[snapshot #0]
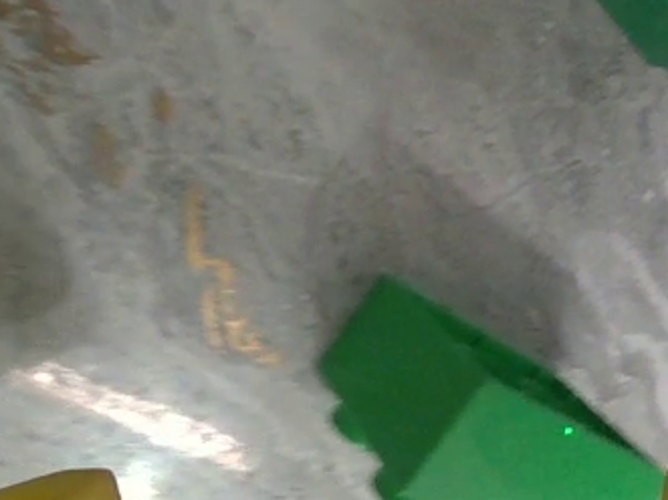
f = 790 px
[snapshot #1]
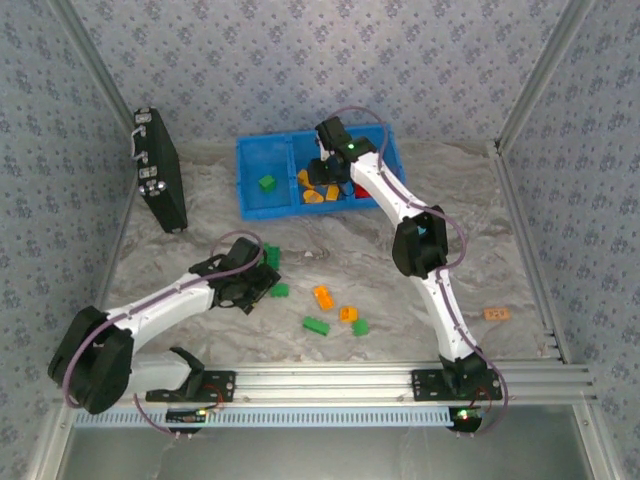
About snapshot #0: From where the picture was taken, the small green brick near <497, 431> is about 10.6 cm away.
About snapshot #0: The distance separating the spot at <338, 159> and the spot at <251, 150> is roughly 1.3 cm.
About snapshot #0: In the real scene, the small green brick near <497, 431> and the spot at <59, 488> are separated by 5.4 cm, point to point.
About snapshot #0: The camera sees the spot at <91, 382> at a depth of 11.6 cm.
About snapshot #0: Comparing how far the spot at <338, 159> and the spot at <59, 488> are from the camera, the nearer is the spot at <59, 488>.
